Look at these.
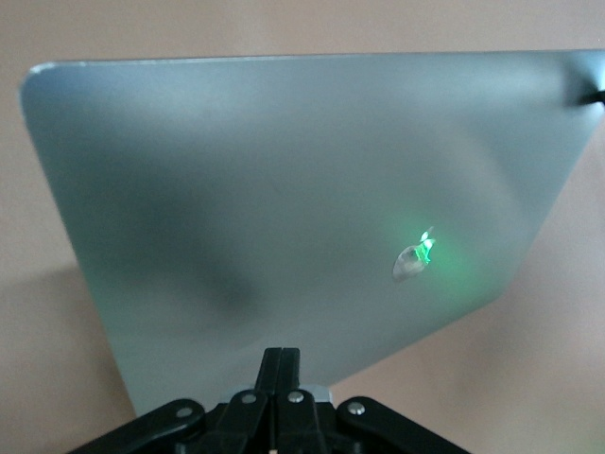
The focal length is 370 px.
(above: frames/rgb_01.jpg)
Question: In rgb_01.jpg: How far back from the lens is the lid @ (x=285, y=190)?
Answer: 0.147 meters.

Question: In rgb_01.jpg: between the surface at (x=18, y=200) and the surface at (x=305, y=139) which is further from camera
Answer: The surface at (x=18, y=200).

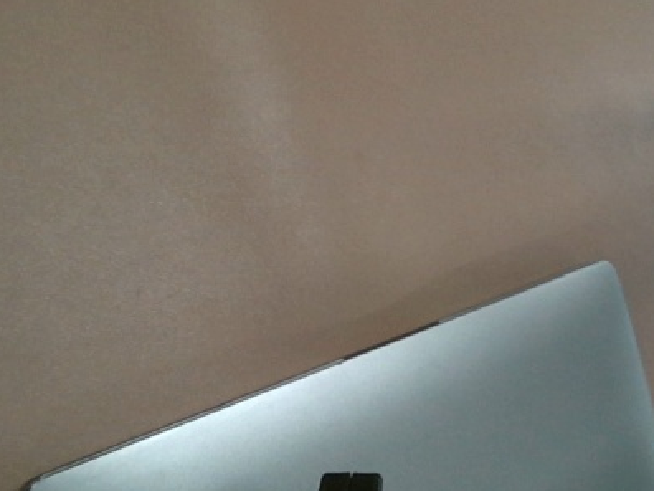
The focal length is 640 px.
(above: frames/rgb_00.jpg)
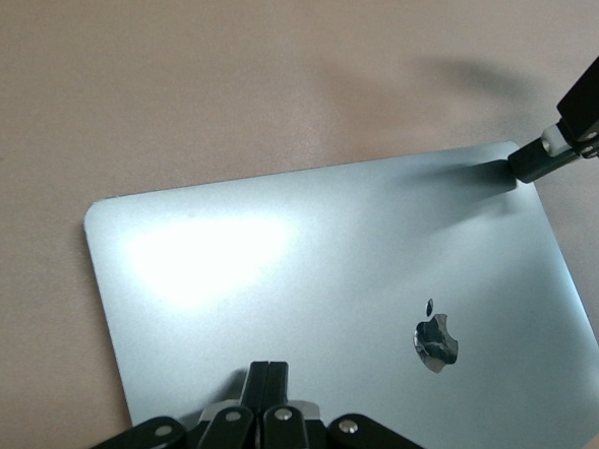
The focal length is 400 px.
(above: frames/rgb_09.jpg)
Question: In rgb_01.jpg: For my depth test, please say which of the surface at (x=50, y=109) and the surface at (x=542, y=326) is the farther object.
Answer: The surface at (x=542, y=326).

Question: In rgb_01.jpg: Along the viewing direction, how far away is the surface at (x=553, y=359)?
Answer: 0.396 meters.

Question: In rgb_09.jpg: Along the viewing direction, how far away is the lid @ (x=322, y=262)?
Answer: 0.194 meters.

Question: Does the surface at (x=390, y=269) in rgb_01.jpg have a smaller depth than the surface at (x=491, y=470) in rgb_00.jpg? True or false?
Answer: True.

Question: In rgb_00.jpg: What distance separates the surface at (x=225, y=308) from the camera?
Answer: 0.256 meters.

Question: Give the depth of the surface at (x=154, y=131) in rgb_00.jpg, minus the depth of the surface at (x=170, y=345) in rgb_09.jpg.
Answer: 0.100 meters.

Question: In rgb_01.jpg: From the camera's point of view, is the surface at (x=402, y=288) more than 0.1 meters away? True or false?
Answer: True.

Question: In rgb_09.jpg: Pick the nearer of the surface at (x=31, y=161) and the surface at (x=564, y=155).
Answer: The surface at (x=31, y=161).

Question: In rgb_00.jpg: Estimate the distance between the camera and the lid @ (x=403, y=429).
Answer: 0.267 meters.

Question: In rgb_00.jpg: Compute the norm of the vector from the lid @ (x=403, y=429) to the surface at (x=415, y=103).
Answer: 0.149 meters.

